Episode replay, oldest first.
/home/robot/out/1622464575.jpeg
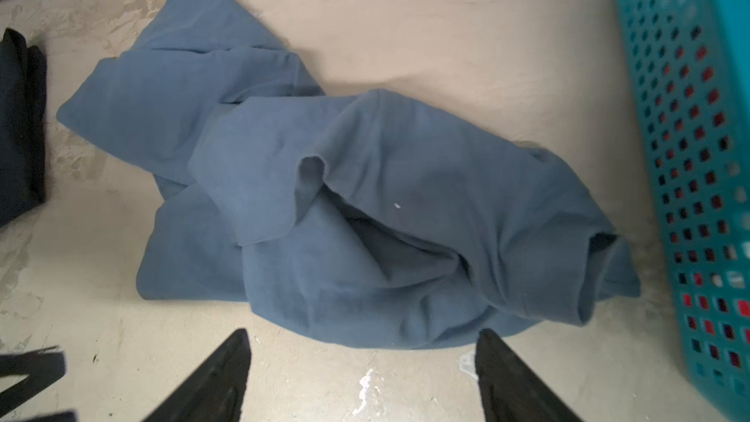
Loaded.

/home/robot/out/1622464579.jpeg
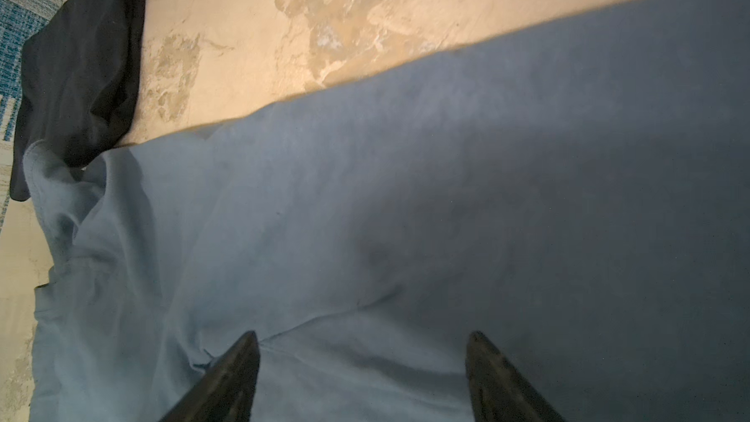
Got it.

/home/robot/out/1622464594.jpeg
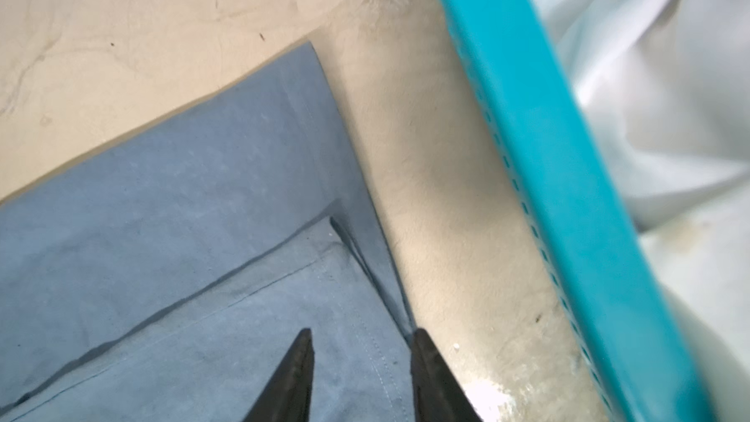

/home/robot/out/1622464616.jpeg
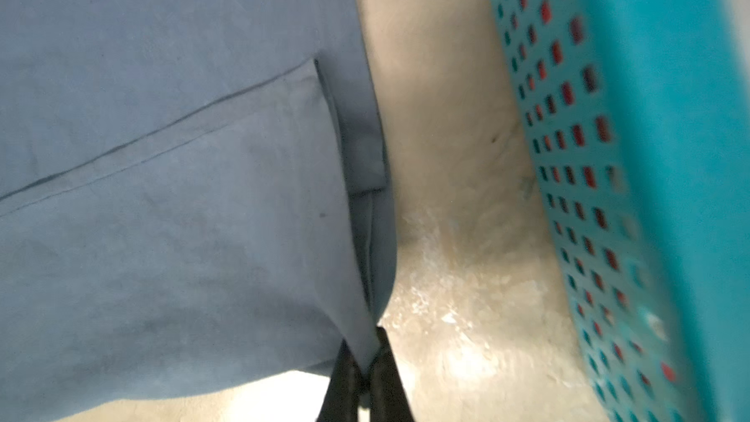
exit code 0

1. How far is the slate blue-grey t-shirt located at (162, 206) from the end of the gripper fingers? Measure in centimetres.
11.2 cm
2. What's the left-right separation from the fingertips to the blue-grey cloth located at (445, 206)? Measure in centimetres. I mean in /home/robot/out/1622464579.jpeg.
right 4.1 cm
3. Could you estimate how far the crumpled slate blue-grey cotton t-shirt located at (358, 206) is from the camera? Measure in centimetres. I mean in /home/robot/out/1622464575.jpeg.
16.9 cm
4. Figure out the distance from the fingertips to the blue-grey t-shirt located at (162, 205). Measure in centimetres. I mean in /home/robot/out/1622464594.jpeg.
14.9 cm
